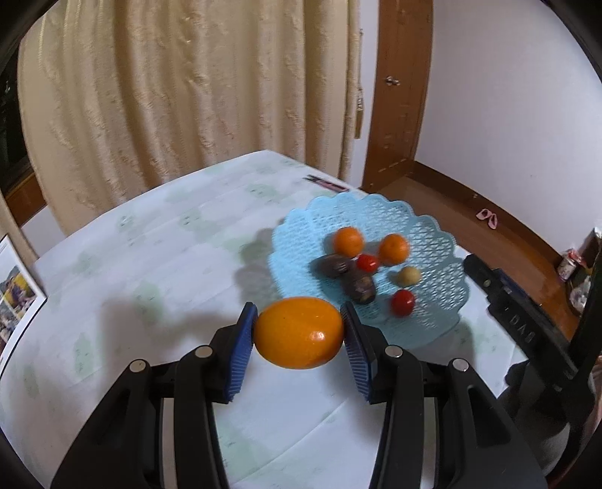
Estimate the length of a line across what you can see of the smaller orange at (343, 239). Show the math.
Real size: about 3.8 cm
Endpoints: (333, 236), (363, 247)
Size in the image = sqrt((363 - 333)^2 + (247 - 236)^2) = 32 px
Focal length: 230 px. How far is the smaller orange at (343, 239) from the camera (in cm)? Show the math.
Distance = focal length * real size / size in the image = 230 * 3.8 / 32 = 27.3 cm
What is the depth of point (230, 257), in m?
0.293
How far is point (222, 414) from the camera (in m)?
0.155
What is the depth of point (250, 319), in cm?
10.5
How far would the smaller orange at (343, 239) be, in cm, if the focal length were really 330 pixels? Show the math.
Distance = focal length * real size / size in the image = 330 * 3.8 / 32 = 39.2 cm
